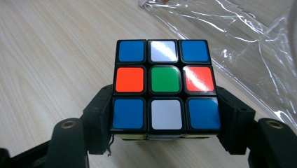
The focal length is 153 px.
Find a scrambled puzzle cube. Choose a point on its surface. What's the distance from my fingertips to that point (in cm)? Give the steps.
Where the fingertips would meet: at (160, 92), depth ≈ 11.2 cm
Scrambled puzzle cube: at (164, 89), depth ≈ 7.1 cm
Forward = object depth - fingertip depth = 7.1 - 11.2 = -4.1 cm
Right of the fingertips ≈ -0.1 cm
Down from the fingertips ≈ -0.4 cm
Total distance = √(forward² + right² + down²) = √((-4.1)² + (-0.1)² + (-0.4)²) = 4.1 cm
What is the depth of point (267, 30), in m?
0.195
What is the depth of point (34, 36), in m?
0.183
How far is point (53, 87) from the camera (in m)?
0.156
